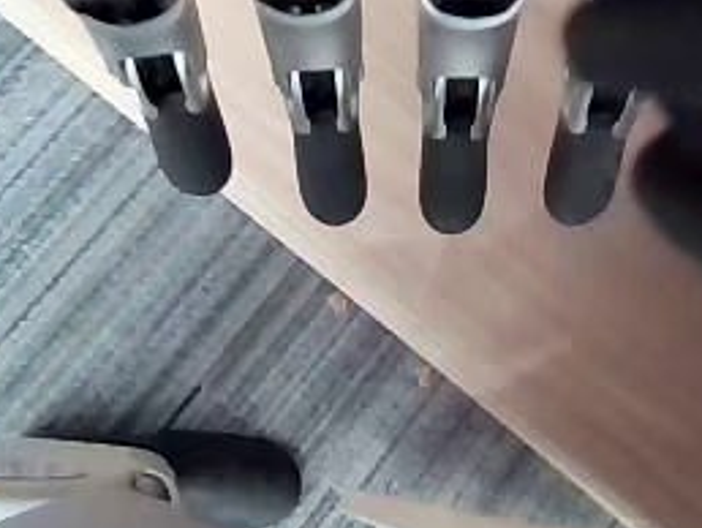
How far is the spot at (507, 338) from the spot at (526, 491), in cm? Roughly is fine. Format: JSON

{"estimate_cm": 14}

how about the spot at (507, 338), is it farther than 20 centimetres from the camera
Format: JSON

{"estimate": true}

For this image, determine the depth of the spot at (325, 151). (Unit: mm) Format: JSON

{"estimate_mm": 176}

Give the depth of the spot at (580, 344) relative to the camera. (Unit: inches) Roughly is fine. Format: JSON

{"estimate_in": 21}

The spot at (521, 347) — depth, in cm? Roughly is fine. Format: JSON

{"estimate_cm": 55}

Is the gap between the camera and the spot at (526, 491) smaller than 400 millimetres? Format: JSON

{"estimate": false}

